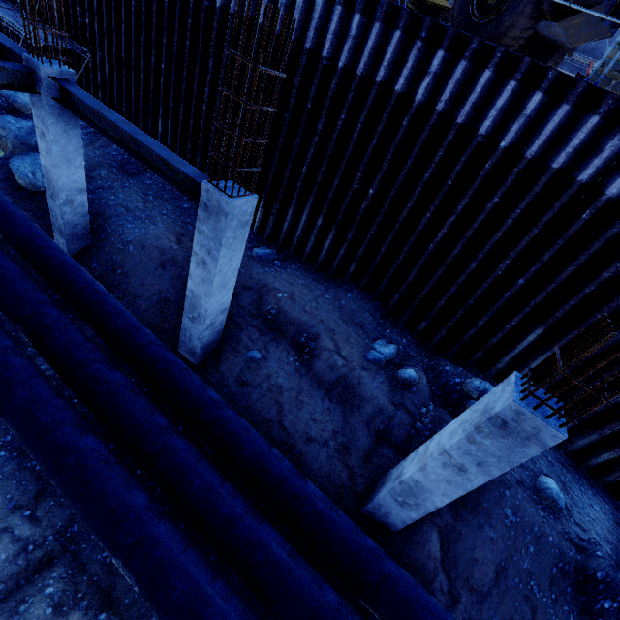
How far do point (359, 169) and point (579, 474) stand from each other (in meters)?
9.10

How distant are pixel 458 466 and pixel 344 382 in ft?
10.0

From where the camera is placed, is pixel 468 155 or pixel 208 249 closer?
pixel 208 249

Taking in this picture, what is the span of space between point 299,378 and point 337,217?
14.7ft

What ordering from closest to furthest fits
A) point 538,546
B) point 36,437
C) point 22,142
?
point 36,437 → point 538,546 → point 22,142

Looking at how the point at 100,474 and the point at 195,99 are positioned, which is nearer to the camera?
the point at 100,474

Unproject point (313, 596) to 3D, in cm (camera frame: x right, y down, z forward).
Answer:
(4, 352, 381)

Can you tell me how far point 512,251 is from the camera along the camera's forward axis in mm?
6660

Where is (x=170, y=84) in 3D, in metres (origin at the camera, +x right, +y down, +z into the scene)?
(-4.51, -7.30, 10.05)

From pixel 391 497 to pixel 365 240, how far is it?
593 cm

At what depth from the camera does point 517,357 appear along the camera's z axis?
756 centimetres

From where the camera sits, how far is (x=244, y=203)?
4.80 m

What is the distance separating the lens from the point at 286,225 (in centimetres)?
955

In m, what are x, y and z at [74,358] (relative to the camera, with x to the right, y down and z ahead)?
(-3.73, 0.77, 4.90)

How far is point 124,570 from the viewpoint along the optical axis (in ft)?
11.7

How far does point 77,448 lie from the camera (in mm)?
4047

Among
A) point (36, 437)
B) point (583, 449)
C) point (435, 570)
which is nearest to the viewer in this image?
point (36, 437)

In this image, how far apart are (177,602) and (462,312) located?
24.6 feet

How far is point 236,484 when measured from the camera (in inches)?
226

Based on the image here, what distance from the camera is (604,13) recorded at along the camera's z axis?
6.64m

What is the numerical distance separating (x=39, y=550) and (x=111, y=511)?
2.14 metres

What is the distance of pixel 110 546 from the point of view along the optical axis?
11.9 ft

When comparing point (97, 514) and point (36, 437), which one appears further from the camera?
point (36, 437)
